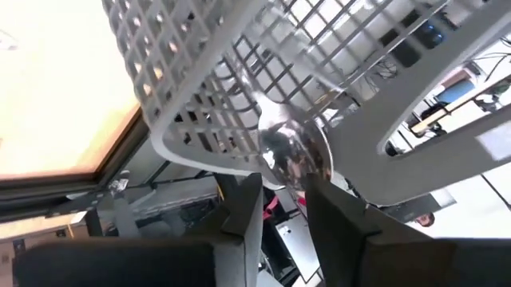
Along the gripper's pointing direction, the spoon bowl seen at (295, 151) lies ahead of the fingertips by 0.027 meters.
